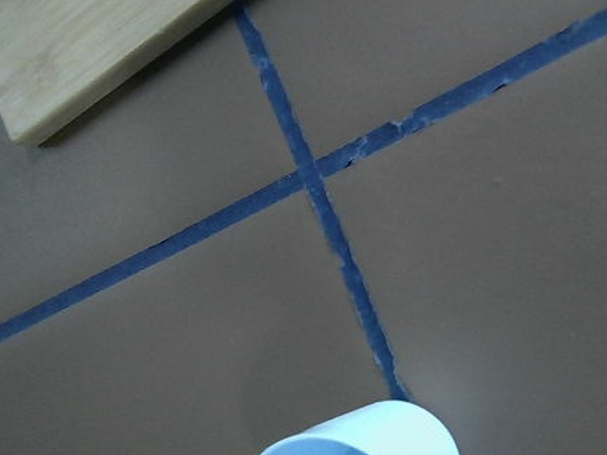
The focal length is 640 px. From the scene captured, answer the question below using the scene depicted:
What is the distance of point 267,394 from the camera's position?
32.7 centimetres

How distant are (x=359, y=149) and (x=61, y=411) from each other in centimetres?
23.9

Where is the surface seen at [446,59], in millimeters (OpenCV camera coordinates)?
(63, -75, 284)

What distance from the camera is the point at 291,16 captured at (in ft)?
1.039

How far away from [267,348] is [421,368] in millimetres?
80

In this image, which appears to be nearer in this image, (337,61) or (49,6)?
(337,61)

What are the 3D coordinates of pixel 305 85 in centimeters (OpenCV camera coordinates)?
(0.1, -6.9, 31.4)

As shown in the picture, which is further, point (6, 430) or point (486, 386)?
point (6, 430)

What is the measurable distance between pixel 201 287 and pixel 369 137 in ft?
0.395

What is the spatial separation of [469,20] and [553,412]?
0.569 feet

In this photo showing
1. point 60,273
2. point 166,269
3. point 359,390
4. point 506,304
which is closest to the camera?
point 506,304

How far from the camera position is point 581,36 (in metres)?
0.259

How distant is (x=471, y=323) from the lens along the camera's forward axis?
0.281 metres

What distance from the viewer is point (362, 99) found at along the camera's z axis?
0.302 metres

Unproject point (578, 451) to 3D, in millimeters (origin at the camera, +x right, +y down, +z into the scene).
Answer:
(116, 95, 262)

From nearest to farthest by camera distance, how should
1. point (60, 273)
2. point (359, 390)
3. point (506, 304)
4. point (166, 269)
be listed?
point (506, 304)
point (359, 390)
point (166, 269)
point (60, 273)

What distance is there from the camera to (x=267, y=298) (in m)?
0.326

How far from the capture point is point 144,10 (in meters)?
0.336

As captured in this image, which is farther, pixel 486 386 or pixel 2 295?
pixel 2 295

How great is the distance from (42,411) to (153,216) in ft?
0.475

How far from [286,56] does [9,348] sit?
0.250m

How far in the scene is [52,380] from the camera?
392mm

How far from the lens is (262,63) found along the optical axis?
32.4 cm
